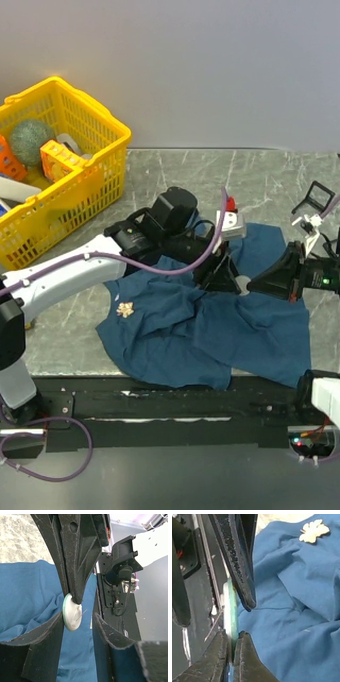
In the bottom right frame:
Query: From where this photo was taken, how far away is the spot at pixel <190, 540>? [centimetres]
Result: The spot at pixel <190, 540> sits about 63.0 centimetres away.
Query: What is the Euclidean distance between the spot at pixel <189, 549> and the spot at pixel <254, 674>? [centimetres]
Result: 55.5 centimetres or so.
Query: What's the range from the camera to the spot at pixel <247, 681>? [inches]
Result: I'd say 3.4 inches.
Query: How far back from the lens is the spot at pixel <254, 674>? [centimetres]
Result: I'd say 9.2 centimetres.
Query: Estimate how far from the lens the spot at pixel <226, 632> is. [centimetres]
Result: About 13.6 centimetres from the camera.
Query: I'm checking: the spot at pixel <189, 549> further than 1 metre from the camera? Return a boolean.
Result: false
